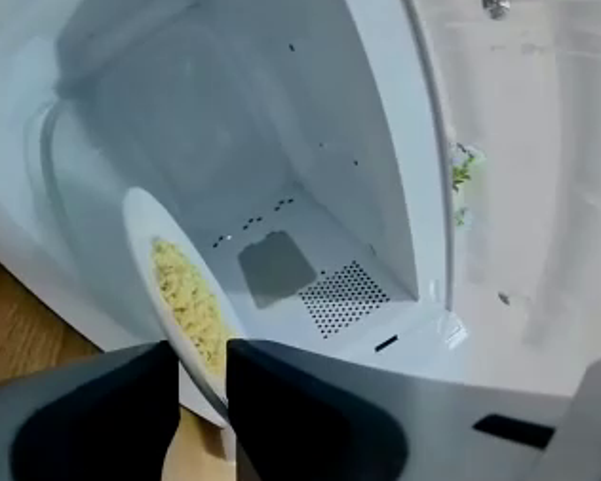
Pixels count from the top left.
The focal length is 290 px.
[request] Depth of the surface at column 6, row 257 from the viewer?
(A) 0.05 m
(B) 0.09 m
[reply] (B) 0.09 m
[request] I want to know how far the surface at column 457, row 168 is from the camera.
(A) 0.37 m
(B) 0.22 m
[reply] (A) 0.37 m
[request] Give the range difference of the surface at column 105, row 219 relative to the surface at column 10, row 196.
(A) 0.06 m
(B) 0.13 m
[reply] (A) 0.06 m
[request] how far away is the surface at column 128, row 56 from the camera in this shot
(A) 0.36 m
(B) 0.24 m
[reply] (B) 0.24 m
